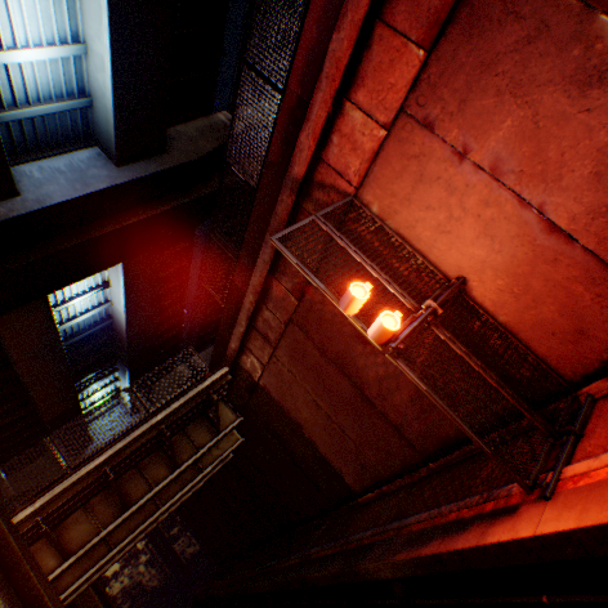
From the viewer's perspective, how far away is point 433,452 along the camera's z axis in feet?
31.1

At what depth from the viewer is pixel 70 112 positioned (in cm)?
1354

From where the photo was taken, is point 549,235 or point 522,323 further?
point 522,323

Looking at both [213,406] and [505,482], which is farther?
[213,406]

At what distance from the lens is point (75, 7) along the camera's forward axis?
11489mm

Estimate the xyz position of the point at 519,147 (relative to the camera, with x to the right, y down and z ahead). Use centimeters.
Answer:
(280, -205, 535)

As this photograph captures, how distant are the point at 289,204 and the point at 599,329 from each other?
18.7 feet

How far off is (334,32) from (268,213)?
4282 mm

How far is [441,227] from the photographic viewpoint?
21.8ft

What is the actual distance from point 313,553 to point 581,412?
938cm

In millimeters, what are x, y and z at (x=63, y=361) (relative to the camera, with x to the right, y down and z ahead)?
(-12636, 2969, 21537)

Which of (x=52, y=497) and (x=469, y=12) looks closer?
(x=469, y=12)

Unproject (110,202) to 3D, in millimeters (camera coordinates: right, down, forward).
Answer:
(-6997, -3671, 14602)

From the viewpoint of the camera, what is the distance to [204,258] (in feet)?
97.5

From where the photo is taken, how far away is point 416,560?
6.78 metres

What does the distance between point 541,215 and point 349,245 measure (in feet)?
8.90

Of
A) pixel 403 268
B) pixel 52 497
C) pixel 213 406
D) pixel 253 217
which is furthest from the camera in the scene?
pixel 213 406

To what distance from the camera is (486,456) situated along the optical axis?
302 inches

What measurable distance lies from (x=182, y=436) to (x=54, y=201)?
9.02m

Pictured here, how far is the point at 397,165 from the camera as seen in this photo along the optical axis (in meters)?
6.63

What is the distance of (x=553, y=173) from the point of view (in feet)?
17.2

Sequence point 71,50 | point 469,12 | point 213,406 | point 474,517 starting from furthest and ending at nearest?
1. point 213,406
2. point 71,50
3. point 474,517
4. point 469,12

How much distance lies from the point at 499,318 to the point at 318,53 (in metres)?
5.31
